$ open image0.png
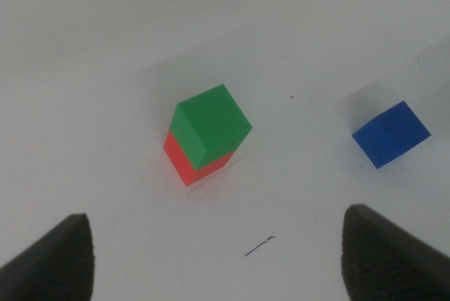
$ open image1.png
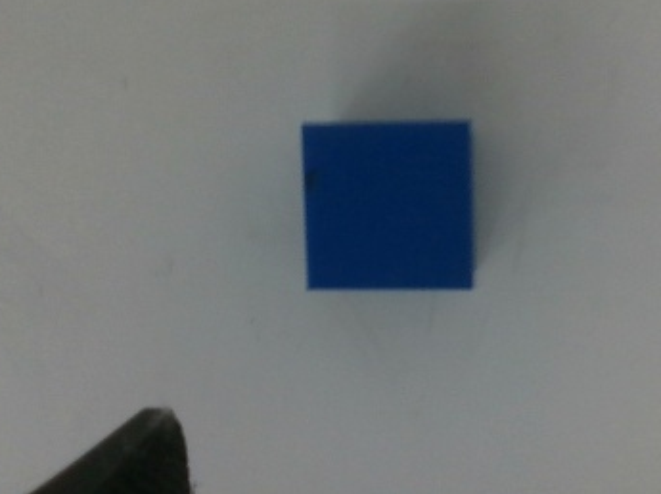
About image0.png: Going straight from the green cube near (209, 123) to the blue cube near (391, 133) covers 21.9 centimetres.
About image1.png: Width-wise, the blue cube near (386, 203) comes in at 5.2 centimetres.
